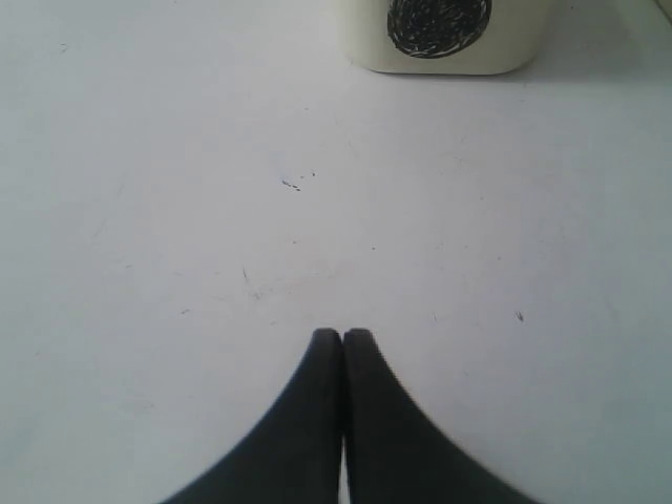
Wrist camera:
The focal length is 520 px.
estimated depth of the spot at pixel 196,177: 29.3 centimeters.
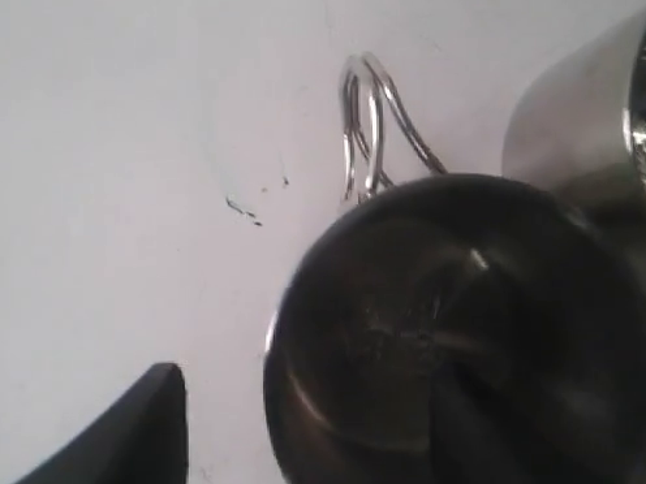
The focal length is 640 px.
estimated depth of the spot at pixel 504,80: 21.5 centimeters.
